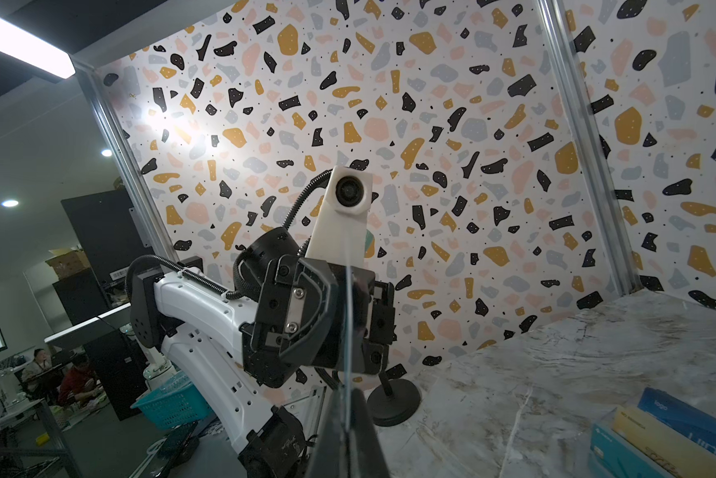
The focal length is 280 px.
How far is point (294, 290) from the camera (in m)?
0.191
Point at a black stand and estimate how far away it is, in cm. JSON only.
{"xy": [393, 401], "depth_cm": 56.2}
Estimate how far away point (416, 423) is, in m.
0.506
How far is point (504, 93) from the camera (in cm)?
63.4
